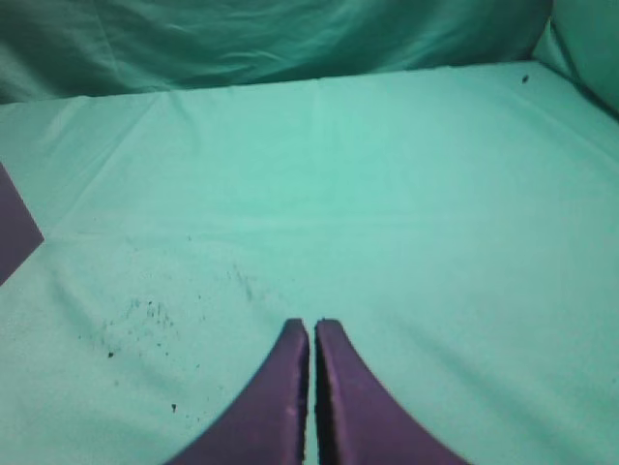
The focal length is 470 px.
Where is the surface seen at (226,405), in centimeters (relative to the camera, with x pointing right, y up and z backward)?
(-4.8, -10.7, -26.9)

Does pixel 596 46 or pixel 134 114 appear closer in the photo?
pixel 596 46

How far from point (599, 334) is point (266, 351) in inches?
7.70

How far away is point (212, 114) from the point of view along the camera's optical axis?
0.624 m

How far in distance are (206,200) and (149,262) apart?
0.091 meters

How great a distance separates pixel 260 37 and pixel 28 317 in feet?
1.552

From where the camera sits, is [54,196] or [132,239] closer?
[132,239]

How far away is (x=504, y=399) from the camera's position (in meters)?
0.251

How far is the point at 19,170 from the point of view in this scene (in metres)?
0.552

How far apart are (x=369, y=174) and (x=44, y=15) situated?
55.2 cm

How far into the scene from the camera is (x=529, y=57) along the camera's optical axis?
2.103 feet

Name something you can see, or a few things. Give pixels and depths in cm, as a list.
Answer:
- cube (14, 232): 39.6 cm

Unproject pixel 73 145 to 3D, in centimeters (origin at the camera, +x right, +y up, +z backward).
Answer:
(-29.6, 8.6, -59.5)

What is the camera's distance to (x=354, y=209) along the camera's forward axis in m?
0.409

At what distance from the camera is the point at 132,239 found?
1.352 ft

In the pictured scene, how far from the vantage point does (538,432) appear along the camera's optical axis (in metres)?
0.234

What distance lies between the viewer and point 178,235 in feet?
1.344

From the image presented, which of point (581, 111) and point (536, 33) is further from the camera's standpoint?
point (536, 33)
